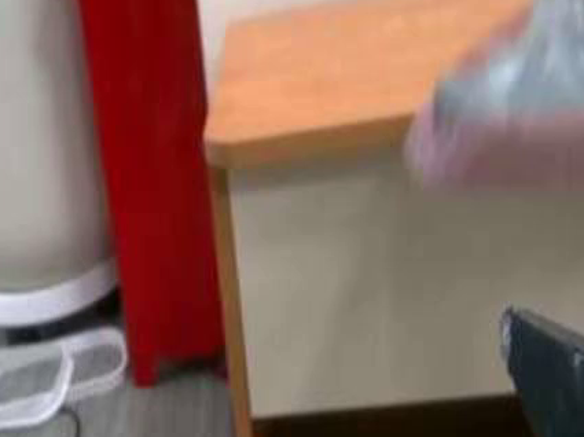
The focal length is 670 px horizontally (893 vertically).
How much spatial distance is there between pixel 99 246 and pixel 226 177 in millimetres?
756

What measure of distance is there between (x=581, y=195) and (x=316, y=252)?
159 mm

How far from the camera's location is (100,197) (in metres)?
1.107

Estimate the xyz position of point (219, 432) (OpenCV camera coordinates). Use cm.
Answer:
(-10.4, 22.9, 94.9)

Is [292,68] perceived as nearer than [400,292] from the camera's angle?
No

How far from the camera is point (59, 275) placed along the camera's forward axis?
1.092 m

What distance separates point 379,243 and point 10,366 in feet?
2.705

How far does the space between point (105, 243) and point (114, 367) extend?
6.59 inches

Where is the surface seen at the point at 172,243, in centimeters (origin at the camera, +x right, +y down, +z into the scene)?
(-17.8, 2.8, 98.8)

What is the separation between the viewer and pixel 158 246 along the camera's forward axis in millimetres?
984

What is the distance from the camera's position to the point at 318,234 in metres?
0.446

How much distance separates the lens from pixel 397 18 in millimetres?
628

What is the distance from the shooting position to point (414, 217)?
448mm

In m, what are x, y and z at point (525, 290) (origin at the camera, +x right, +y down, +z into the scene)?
(0.147, 0.037, 0.469)

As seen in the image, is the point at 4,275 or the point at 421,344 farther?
the point at 4,275

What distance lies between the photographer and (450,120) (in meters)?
0.400

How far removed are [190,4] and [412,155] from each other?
1.769 feet

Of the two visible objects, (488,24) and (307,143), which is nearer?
(307,143)

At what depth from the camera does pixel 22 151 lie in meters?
1.002

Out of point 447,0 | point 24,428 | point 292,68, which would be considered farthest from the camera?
point 24,428

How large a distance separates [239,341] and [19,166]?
674mm

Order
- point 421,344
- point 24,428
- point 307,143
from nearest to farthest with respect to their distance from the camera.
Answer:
point 307,143, point 421,344, point 24,428

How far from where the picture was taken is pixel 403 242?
0.453 meters
